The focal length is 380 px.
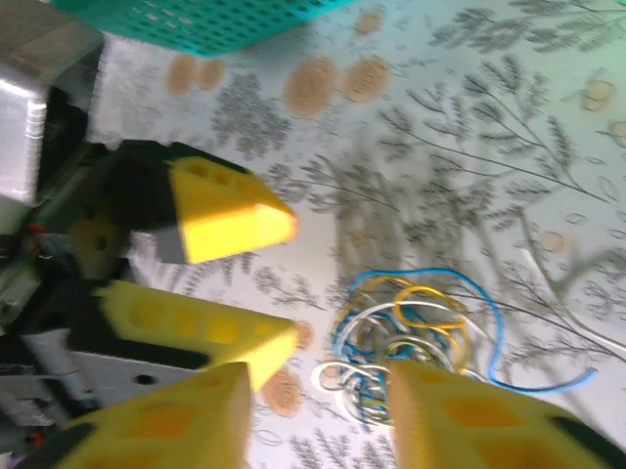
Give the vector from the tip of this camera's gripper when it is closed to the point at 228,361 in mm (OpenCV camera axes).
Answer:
(-27, 2, 20)

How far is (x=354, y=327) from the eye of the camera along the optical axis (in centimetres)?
20.9

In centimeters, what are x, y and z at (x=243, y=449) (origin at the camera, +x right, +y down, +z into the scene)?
(-1.6, 4.6, 8.2)

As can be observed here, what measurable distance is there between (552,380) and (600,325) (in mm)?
31

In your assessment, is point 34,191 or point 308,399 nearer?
point 34,191

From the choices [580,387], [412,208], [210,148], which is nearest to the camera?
[580,387]

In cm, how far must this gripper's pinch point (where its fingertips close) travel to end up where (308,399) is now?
14.8

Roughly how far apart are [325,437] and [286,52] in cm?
25.4

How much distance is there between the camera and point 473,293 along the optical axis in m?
0.18

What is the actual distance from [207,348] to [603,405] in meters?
0.16

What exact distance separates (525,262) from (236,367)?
14.6cm

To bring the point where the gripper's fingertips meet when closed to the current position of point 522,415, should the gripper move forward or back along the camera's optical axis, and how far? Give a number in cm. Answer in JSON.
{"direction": "back", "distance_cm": 2.9}

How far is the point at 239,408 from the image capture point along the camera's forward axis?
78 mm

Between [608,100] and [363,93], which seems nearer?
[608,100]

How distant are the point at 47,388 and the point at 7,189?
0.06 metres

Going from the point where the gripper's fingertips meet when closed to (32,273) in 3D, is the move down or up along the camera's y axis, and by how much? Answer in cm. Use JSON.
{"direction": "up", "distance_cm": 2.3}

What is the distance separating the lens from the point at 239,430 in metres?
0.08

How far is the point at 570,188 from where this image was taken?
0.551ft

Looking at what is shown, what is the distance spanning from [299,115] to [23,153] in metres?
0.18

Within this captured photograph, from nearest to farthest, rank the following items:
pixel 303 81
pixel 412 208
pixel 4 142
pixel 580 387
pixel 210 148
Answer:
1. pixel 4 142
2. pixel 580 387
3. pixel 412 208
4. pixel 303 81
5. pixel 210 148

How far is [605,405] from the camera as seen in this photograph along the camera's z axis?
0.15 m

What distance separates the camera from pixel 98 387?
0.355 feet

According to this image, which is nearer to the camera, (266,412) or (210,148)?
(266,412)

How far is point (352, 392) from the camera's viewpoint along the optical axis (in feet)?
0.68

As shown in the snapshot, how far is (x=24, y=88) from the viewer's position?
3.51 inches

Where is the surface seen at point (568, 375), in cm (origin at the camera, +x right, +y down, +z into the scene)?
(10.7, 6.0, 16.0)

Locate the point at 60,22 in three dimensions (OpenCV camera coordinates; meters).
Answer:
(-0.070, -0.058, 0.103)
